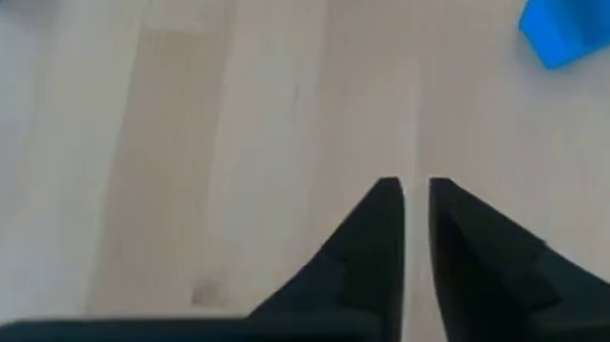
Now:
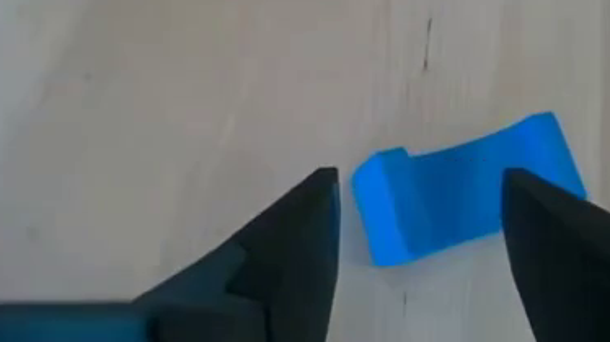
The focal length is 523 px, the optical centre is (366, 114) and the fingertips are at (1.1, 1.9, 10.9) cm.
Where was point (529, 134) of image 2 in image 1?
out of view
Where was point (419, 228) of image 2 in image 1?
[576, 38]
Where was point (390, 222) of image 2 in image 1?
[553, 37]
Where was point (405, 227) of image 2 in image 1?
[565, 38]
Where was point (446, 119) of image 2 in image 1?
out of view
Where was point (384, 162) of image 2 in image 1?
[540, 0]
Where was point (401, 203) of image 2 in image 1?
[559, 23]
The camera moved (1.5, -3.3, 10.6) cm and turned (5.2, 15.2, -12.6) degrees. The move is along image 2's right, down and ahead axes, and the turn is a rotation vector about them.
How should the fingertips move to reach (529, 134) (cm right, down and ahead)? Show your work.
Match in image 1: out of view, so can't triangulate
Depth by eye: about 16.1 cm
Right of the camera = (x - centre x) * depth / focal length = (529 - 366) * 16.1 / 523 = 5.0 cm
Down from the camera = (y - centre y) * depth / focal length = (134 - 114) * 16.1 / 523 = 0.6 cm
From the fingertips = (right, down, depth) - fingertips = (5.0, 0.6, 16.1) - (1.1, 1.9, 10.9) = (3.9, -1.3, 5.2) cm
Would closing now pinch that exact spot? no
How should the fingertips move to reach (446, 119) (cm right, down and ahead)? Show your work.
Match in image 1: out of view, so can't triangulate
Depth by eye: about 18.2 cm
Right of the camera = (x - centre x) * depth / focal length = (446 - 366) * 18.2 / 523 = 2.8 cm
Down from the camera = (y - centre y) * depth / focal length = (119 - 114) * 18.2 / 523 = 0.2 cm
From the fingertips = (right, down, depth) - fingertips = (2.8, 0.2, 18.2) - (1.1, 1.9, 10.9) = (1.7, -1.7, 7.3) cm
Would closing now pinch that exact spot? no
